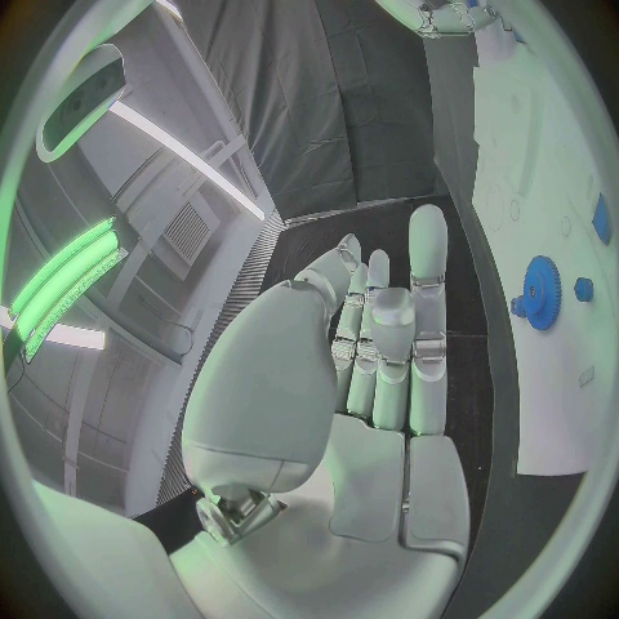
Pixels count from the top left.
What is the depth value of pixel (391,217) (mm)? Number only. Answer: 992
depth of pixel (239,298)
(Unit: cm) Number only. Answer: 127.7
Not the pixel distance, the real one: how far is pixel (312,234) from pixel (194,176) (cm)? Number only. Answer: 124.4
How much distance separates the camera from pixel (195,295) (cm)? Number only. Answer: 185.4
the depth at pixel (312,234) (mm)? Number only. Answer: 1231
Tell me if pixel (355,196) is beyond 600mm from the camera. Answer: Yes.
